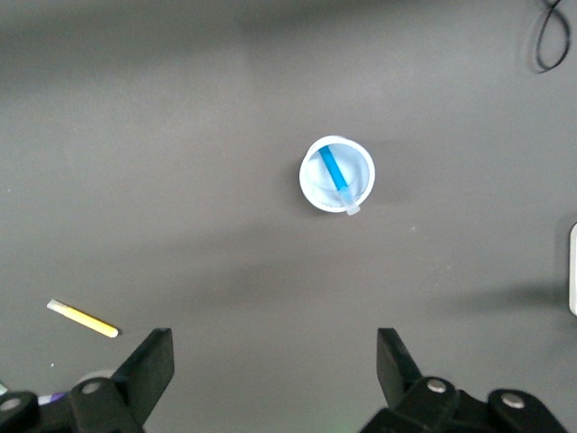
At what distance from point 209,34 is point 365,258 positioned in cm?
40.4

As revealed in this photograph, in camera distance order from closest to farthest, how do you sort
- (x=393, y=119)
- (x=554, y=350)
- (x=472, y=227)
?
(x=393, y=119) < (x=472, y=227) < (x=554, y=350)

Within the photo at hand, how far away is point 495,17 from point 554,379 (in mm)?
579

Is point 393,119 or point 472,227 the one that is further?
point 472,227

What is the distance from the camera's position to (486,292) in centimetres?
55.5

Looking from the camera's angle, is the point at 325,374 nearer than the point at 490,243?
No

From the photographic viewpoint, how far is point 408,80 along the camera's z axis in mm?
481

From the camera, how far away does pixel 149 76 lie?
1.673 ft

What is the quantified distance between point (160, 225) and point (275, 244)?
19.3cm

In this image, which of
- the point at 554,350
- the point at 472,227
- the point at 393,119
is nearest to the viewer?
the point at 393,119

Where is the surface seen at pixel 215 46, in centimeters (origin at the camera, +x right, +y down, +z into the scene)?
(-10.6, -24.3, 49.1)

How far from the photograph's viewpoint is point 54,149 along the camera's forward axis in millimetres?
554

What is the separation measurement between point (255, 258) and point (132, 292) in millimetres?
235

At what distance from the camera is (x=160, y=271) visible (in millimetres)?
595

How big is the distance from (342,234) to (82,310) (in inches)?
19.29

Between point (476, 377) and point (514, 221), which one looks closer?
point (514, 221)

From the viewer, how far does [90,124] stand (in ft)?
1.76

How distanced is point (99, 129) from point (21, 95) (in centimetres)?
13.1

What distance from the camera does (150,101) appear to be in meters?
0.52

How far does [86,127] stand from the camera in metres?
0.54

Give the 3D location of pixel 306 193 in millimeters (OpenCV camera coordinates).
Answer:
(20, -31, 446)

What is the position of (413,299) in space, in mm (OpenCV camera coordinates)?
(200, 134, 569)

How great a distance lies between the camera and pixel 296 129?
512 millimetres
